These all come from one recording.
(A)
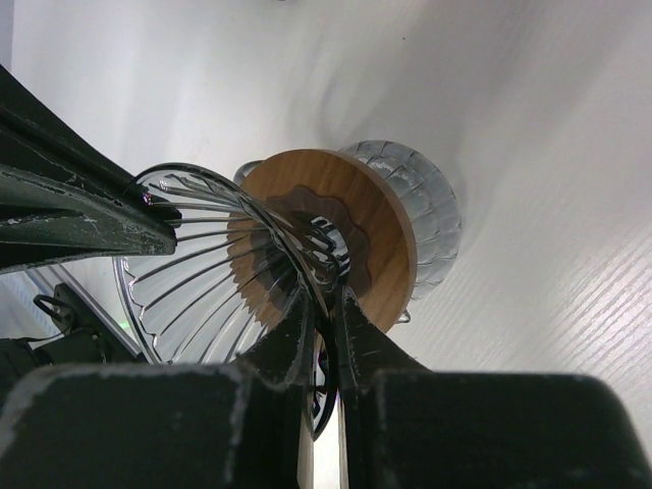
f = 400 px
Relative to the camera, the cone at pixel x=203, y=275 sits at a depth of 17.7 cm.
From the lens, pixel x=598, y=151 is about 20.9 cm away.
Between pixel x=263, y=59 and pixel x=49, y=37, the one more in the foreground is pixel x=263, y=59.
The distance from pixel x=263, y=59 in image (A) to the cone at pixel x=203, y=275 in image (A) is 19.7 cm.
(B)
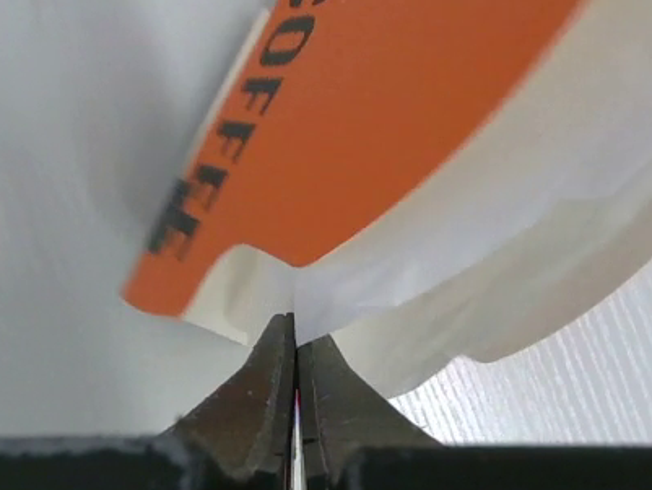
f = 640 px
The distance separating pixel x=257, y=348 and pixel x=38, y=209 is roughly 13.4 cm.
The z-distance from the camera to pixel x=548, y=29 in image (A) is 20.8 cm.
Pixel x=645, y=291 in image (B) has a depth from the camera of 23.9 cm.
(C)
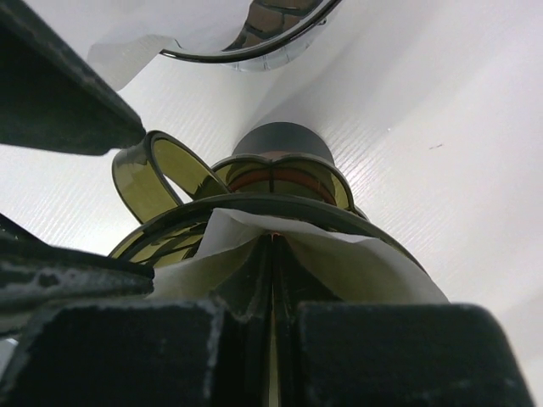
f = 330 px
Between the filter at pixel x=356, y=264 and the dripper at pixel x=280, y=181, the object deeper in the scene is the dripper.
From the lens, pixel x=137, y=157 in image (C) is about 9.8 cm away.
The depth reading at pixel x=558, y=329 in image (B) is 22.1 cm.
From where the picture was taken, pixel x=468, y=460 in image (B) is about 3.4 cm away.
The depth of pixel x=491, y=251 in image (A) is 24.7 cm.
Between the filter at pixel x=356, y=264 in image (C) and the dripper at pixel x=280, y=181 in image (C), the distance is 7.3 cm.
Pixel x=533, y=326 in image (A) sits 24.4 cm from the camera.
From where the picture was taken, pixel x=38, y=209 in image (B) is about 21.6 cm away.
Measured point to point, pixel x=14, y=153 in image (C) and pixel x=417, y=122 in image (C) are 35.1 cm apart.
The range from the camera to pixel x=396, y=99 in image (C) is 26.1 cm.
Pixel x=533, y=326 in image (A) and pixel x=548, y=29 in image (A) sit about 16.9 cm from each other.
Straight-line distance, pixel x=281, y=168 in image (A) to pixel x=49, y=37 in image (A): 41.2 cm.
